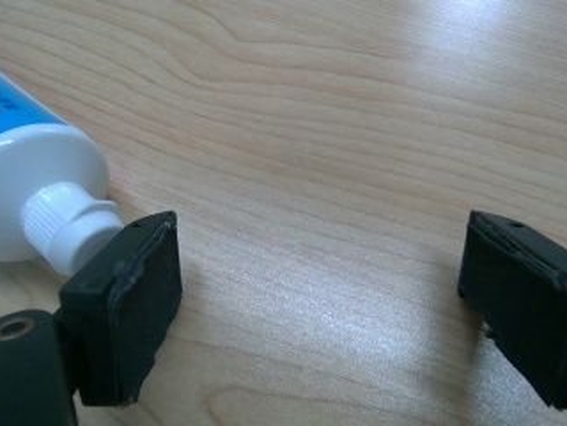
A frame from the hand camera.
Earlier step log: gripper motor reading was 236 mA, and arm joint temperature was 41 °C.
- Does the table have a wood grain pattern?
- Yes, it does.
- Looking at this photo, what's the depth of the toothpaste at (7, 178) (m)?
- ~0.084 m
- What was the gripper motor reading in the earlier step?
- The gripper motor reading was 236 mA.
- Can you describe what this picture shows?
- A white and blue tube with a ribbed white cap lies on a light wood-grain table, with two black gripper fingers spread apart in front.
- Estimate the distance from the camera to point (130, 302). (Unit: m)
- ~0.064 m
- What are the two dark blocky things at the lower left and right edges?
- The gripper's fingers.
